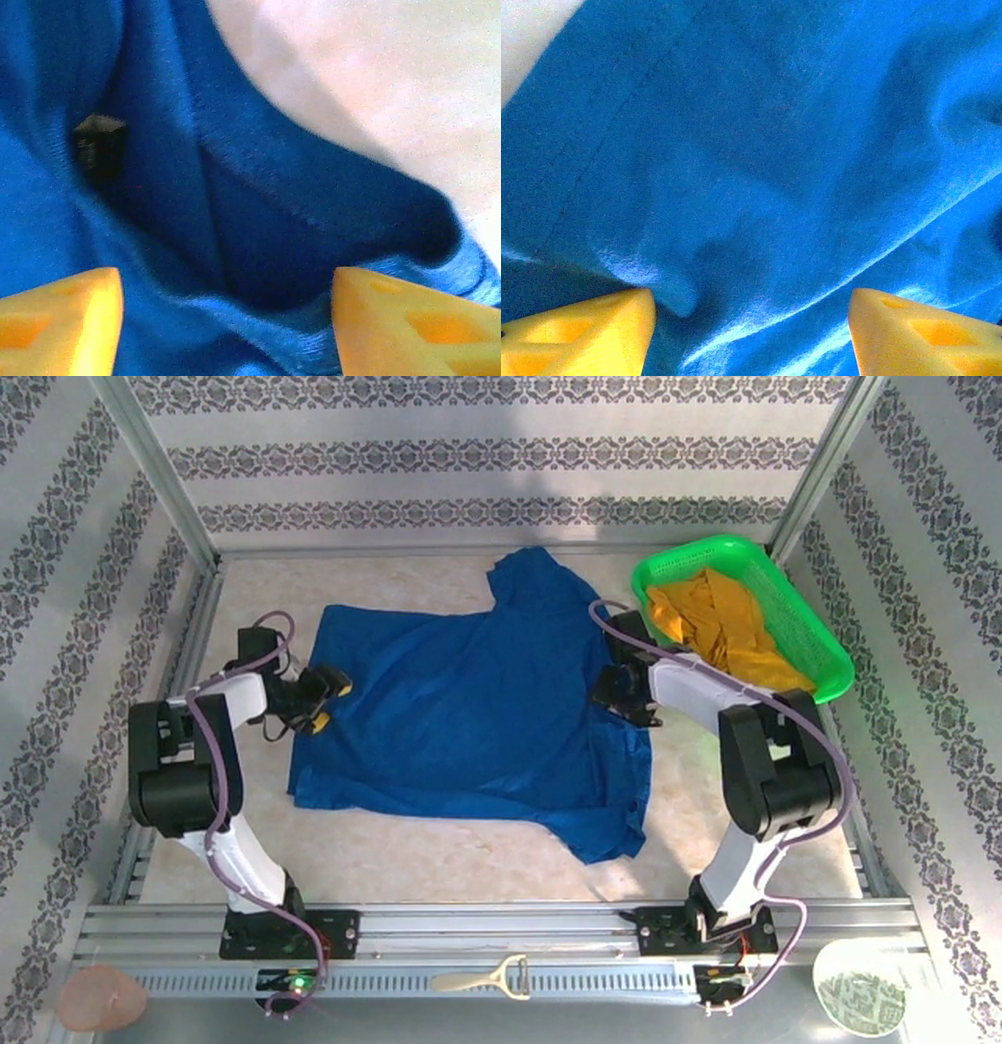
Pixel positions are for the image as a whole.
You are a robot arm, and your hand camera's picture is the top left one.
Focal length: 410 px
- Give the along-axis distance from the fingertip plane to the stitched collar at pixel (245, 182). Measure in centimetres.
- 2.8 cm
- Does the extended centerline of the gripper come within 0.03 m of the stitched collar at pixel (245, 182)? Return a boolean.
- true
